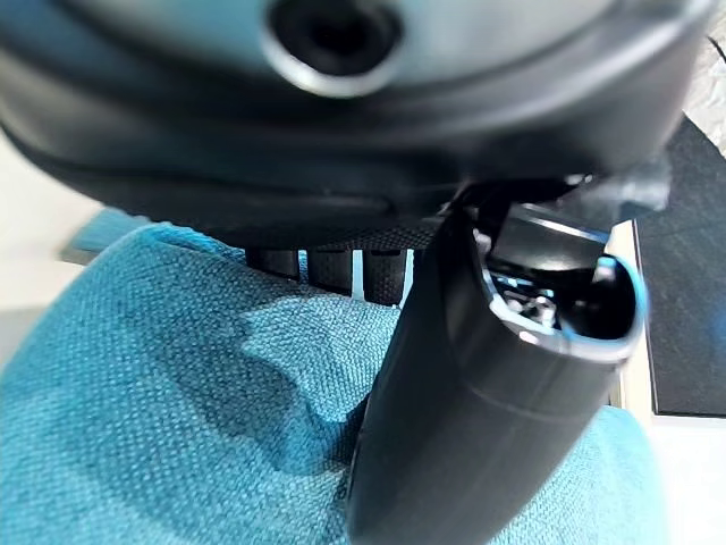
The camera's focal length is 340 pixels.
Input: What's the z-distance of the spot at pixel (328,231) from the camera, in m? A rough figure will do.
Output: 0.08 meters.
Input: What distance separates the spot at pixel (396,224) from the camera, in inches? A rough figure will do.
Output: 3 inches.
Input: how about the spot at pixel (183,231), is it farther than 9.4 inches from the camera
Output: No.
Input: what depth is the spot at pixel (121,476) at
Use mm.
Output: 90 millimeters.
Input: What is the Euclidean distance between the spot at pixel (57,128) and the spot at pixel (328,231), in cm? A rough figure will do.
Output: 5 centimeters.
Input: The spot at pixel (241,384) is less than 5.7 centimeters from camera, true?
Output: No.
